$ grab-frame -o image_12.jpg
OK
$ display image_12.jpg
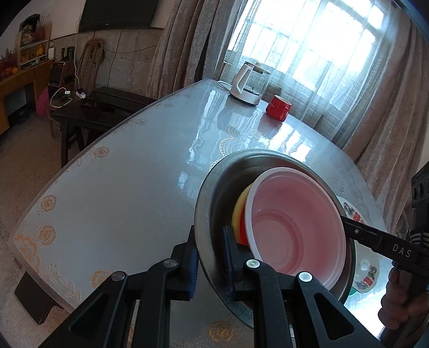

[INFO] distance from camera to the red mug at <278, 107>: 59.1 cm
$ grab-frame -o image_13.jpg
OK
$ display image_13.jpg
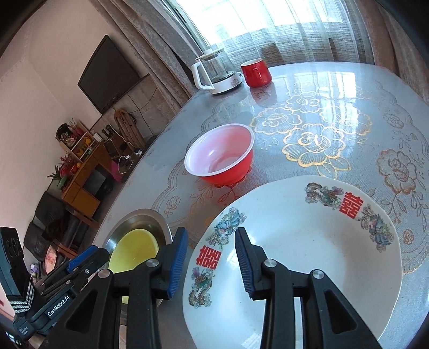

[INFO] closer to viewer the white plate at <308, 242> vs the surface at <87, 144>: The white plate at <308, 242>
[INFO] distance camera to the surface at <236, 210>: 16.7 cm
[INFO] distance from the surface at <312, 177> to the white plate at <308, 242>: 6.4 cm
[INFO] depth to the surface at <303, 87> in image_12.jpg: 92.5 cm
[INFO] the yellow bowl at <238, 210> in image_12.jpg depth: 11.6 cm
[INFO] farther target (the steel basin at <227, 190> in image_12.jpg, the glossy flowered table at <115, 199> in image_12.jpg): The glossy flowered table
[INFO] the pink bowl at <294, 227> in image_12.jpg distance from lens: 16.4 cm
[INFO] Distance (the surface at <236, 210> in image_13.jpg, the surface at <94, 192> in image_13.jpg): 306.8 cm
